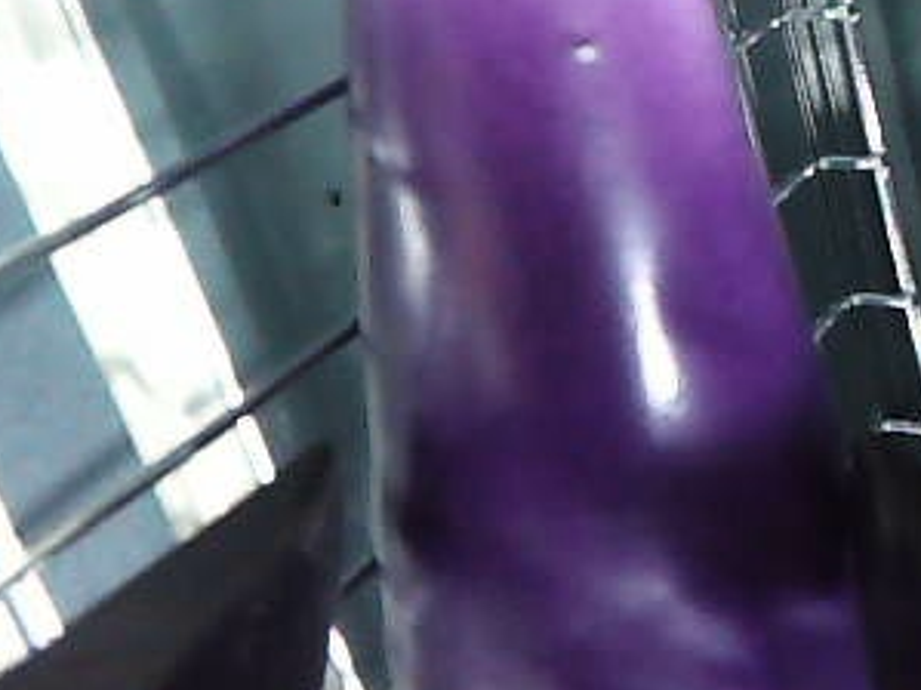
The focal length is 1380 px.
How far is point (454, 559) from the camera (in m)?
0.111
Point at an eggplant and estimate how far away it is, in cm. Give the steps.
Pixel: (571, 284)
Edges: (364, 236), (756, 156)
Size in pixels = √((756 - 364)² + (236 - 156)²) = 400 px
Physical size ≈ 3.3 cm
Depth = focal length · physical size / size in pixels = 1380 · 3.3 / 400 = 11.4 cm
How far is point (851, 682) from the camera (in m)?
0.111
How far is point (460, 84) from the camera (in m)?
0.107
